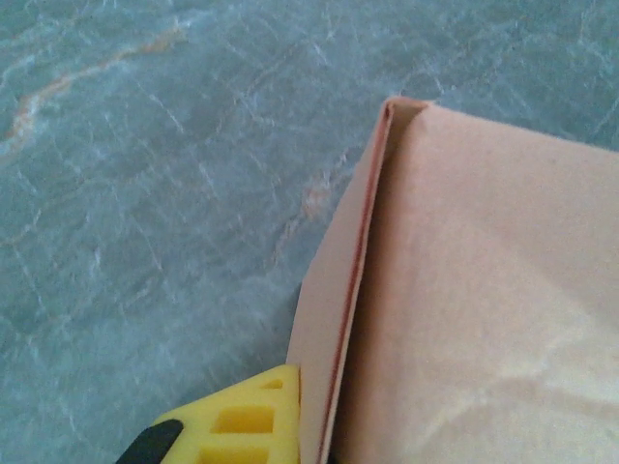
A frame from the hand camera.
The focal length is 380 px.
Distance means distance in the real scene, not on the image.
* **direct distance the spot at pixel 206,62–the spot at pixel 259,51:** 2.6 centimetres.
* **the spot at pixel 105,422 distance from the spot at pixel 215,243:** 6.4 centimetres.
* **the spot at pixel 137,368 distance from the spot at pixel 417,78:** 17.6 centimetres.
* **measured depth of the spot at pixel 215,243:** 13.7 centimetres.
* **distance from camera to the spot at pixel 137,368:** 11.7 centimetres.
* **viewer distance to the spot at pixel 105,422:** 11.0 centimetres.
* **the spot at pixel 259,51 depth (from camera):** 17.6 centimetres.
* **camera proximity the spot at pixel 145,155 vs the spot at pixel 417,78:** The spot at pixel 145,155.
